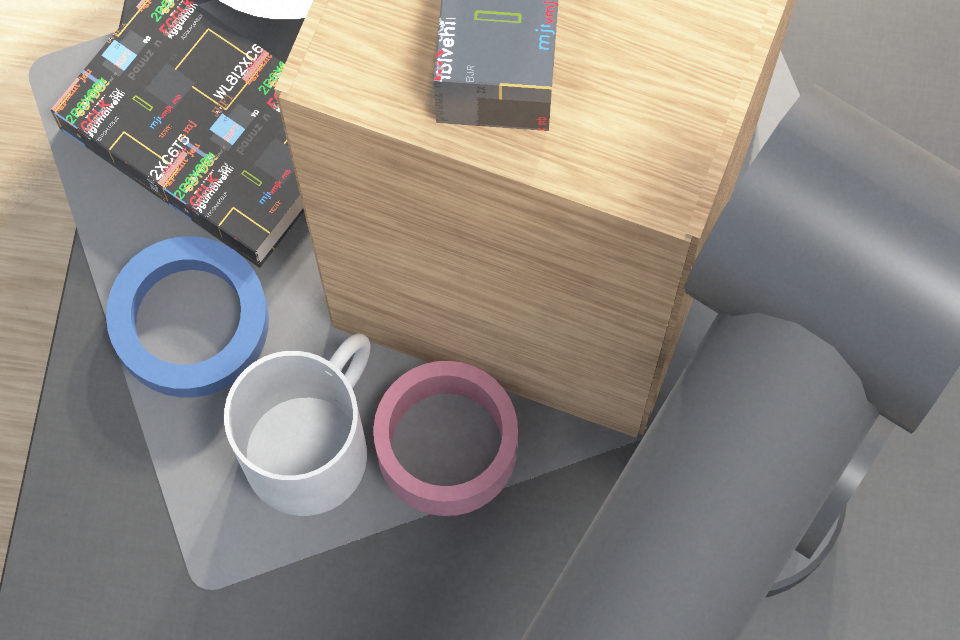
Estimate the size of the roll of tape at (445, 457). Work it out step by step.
Physical size ≈ 10.3 cm
Edges: (445, 361), (445, 515)
Size in pixels = 515 - 361 = 154 px
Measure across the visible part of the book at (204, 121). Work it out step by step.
Physical size ≈ 12.9 cm
Edges: (154, 193), (257, 45)
Size in pixels = √((257 - 154)² + (193 - 45)²) = 180 px
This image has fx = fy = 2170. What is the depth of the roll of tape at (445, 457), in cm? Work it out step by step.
Distance = focal length × physical size / size in pixels = 2170 × 10.3 / 154 = 145.1 cm
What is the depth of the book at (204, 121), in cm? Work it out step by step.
Distance = focal length × physical size / size in pixels = 2170 × 12.9 / 180 = 155.5 cm
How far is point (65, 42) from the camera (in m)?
2.391
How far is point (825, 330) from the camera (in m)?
0.883
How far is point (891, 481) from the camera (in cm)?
148.5
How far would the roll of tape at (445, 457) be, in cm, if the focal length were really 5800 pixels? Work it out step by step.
Distance = focal length × physical size / size in pixels = 5800 × 10.3 / 154 = 387.9 cm
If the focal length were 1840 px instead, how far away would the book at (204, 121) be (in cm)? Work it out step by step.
Distance = focal length × physical size / size in pixels = 1840 × 12.9 / 180 = 131.9 cm
